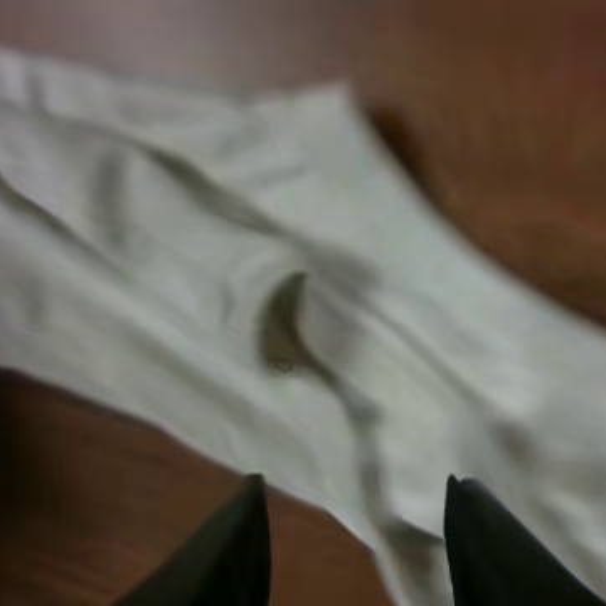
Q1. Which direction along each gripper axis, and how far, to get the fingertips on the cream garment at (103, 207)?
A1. Left by 0.075 m, up by 0.032 m and forward by 0.077 m

